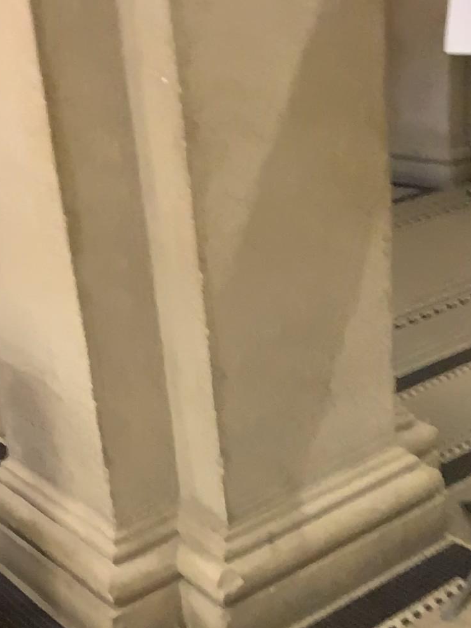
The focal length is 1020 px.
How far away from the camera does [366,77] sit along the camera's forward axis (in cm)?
220

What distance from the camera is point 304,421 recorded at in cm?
231

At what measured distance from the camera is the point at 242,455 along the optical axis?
2.21m

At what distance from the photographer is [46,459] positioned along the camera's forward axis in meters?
2.51

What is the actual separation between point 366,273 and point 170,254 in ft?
1.59

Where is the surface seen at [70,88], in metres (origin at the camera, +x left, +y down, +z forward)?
(0.31, -0.42, 1.98)

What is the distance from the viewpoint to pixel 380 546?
8.05 feet

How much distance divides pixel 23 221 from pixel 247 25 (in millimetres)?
617

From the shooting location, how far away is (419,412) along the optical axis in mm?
3368

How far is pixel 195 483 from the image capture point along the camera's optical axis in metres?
2.22

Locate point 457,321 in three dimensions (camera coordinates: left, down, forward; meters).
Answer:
(-0.91, 0.03, 4.17)

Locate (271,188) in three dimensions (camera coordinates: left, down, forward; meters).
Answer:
(-0.07, -0.25, 2.11)

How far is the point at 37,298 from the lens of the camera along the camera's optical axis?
2230mm

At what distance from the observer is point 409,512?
2.51m
